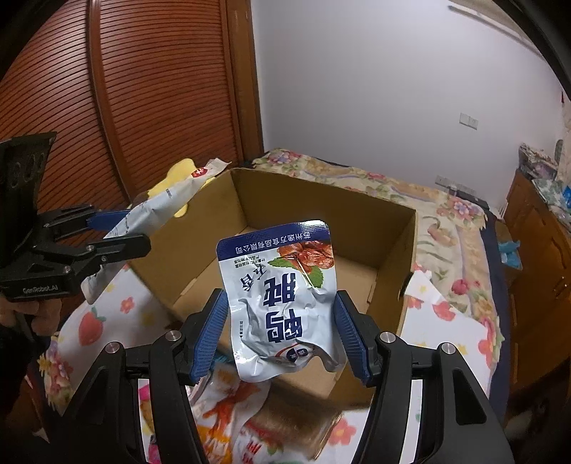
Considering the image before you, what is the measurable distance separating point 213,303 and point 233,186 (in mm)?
314

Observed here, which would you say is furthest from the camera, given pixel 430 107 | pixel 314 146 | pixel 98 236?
pixel 314 146

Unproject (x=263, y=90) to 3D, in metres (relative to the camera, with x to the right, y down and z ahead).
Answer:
(-0.162, -1.499, 1.891)

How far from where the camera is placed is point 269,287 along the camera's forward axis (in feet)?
0.366

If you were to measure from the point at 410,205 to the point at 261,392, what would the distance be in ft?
3.509

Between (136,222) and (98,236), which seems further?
(98,236)

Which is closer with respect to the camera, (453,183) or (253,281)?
(253,281)

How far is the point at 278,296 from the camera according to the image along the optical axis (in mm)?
108

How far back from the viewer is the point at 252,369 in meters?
0.099

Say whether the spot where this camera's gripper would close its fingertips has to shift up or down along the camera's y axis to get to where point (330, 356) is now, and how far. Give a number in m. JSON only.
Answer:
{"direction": "down", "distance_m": 0.024}

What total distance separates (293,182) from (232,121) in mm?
1018

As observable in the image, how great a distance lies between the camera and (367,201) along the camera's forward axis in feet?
0.913

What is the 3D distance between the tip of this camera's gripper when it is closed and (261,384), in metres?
0.136

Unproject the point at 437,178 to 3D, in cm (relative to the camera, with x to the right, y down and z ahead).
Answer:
(142.0, -52.2, 155.1)

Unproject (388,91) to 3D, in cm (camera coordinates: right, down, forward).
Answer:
(88.3, -117.6, 133.6)

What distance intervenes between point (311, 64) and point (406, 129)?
1008mm

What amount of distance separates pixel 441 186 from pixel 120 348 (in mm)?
2212

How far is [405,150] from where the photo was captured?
1587 millimetres

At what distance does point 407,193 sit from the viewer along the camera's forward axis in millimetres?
1011

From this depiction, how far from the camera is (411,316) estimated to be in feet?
0.863

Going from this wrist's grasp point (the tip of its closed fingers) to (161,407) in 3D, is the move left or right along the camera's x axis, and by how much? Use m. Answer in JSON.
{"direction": "left", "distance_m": 0.034}

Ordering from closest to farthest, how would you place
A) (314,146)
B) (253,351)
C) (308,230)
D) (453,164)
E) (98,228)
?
1. (253,351)
2. (308,230)
3. (98,228)
4. (453,164)
5. (314,146)

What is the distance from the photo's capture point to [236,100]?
1052 millimetres

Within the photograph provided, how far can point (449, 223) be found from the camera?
0.839 meters

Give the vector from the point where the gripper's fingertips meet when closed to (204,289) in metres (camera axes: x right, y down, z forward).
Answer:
(-0.123, 0.049, 0.206)

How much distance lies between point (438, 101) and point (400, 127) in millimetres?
440

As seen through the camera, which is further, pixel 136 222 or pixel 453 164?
pixel 453 164
